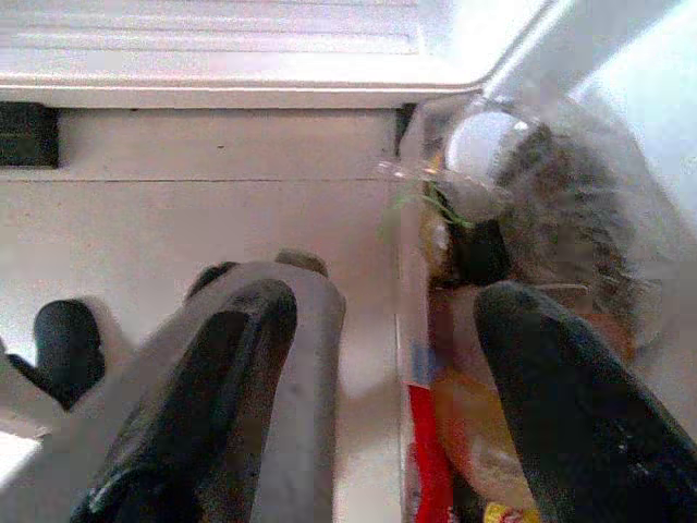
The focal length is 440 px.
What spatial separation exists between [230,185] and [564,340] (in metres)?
0.526

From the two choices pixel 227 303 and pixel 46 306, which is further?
pixel 46 306

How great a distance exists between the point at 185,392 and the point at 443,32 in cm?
50.0

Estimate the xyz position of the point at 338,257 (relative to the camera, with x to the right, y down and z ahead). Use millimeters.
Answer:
(-14, -2, 556)

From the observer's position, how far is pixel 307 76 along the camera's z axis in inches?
18.45

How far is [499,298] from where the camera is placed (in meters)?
0.096

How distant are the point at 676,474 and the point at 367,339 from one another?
505mm

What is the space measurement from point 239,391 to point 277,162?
0.516 meters

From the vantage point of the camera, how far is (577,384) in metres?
0.067

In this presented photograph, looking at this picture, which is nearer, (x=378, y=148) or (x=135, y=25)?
(x=135, y=25)

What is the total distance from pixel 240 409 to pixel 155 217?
537 mm

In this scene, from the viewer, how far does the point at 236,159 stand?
0.554m

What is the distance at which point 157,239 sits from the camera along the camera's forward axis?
544 millimetres

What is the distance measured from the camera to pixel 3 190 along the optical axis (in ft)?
1.763

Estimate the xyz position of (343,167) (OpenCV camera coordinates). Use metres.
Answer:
(-0.008, -0.117, 0.561)

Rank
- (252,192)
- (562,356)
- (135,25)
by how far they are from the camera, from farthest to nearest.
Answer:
(252,192)
(135,25)
(562,356)

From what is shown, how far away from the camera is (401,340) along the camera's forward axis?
21.88 inches

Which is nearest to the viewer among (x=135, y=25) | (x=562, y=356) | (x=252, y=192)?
(x=562, y=356)

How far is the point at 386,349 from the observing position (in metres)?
0.556

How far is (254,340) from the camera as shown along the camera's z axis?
2.96 inches

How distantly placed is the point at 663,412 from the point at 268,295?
68 mm

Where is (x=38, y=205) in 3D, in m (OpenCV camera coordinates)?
(-0.384, -0.067, 0.540)
